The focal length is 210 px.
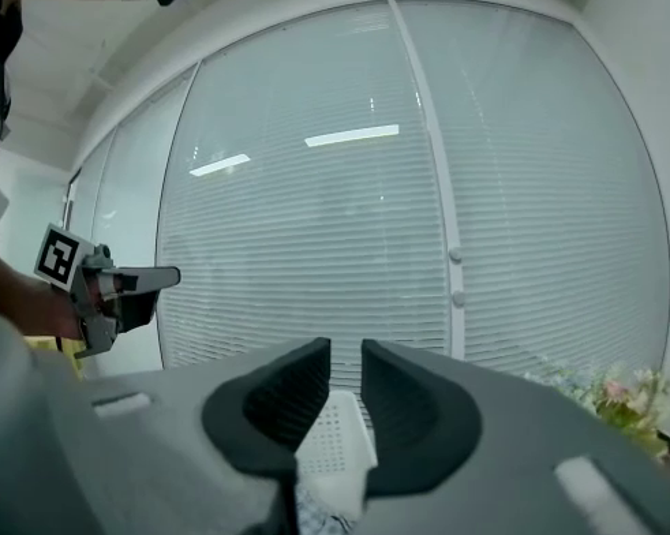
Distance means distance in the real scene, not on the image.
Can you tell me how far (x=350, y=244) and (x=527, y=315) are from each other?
52.7 cm

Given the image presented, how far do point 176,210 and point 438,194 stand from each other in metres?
0.954

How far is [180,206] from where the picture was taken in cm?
70.4

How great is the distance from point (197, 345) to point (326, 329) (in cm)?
51.5

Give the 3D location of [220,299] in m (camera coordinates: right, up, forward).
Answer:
(-0.384, -0.115, 0.654)

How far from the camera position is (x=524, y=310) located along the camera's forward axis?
0.425 m

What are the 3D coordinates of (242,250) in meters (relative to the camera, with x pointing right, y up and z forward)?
(-0.298, 0.049, 0.632)

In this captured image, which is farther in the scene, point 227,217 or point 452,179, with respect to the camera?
point 227,217

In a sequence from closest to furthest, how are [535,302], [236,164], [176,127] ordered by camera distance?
[535,302] < [236,164] < [176,127]

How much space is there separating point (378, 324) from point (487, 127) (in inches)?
25.90

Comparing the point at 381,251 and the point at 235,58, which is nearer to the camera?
the point at 381,251

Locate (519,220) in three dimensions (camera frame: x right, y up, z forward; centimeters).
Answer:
(49.3, 11.1, 42.2)

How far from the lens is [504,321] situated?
0.441 meters

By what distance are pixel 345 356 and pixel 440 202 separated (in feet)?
1.612

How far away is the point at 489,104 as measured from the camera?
1.372 feet

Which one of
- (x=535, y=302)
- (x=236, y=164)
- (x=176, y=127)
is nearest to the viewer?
(x=535, y=302)

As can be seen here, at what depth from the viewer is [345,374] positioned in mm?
562

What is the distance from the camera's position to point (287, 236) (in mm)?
594

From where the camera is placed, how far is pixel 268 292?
0.612 meters

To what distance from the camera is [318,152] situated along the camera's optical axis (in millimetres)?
568

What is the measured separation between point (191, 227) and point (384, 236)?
0.693 meters

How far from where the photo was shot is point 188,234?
27.10 inches

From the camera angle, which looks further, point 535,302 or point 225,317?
point 225,317
